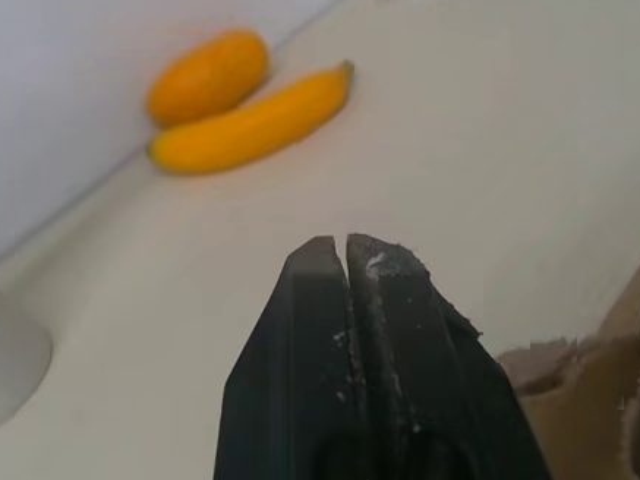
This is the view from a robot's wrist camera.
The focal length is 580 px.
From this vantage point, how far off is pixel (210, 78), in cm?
47.4cm.
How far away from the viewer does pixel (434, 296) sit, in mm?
75mm.
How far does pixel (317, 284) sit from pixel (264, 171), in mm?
346mm.
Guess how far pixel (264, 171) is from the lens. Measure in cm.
41.5cm.
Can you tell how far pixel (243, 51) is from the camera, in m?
0.483m.
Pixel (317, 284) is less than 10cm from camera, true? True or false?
True.
